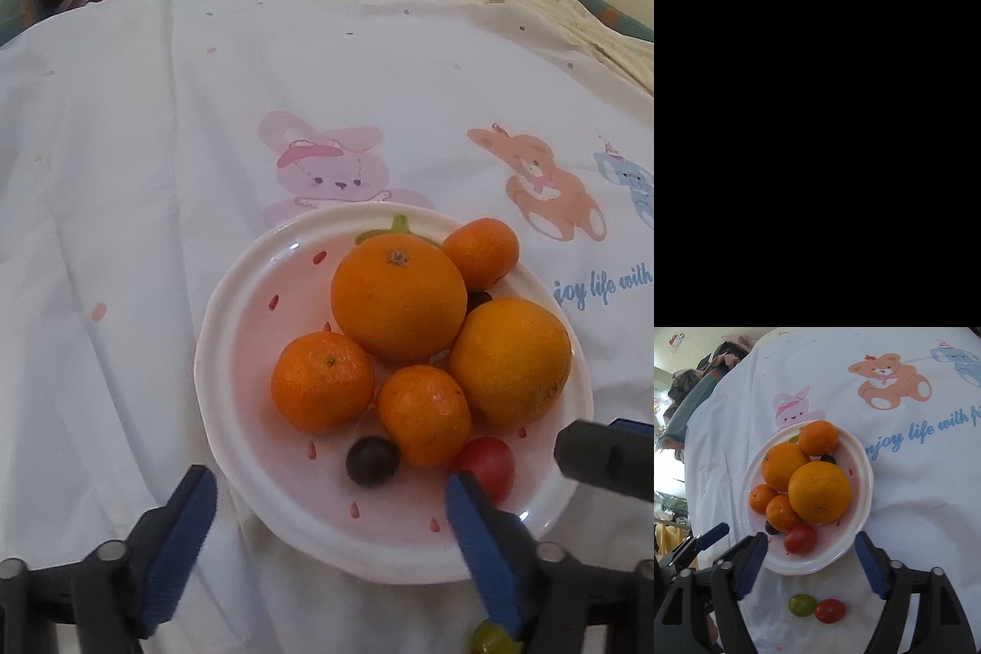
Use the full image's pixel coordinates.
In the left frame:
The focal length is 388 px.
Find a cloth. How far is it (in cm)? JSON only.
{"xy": [77, 284], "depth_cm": 17.7}
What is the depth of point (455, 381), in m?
0.167
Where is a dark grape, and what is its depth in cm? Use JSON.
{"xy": [371, 460], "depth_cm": 15.4}
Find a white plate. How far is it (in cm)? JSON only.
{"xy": [233, 323], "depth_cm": 17.5}
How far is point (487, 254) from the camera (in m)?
0.179
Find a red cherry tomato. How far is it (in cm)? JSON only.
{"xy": [487, 464], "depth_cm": 15.0}
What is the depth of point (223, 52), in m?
0.271
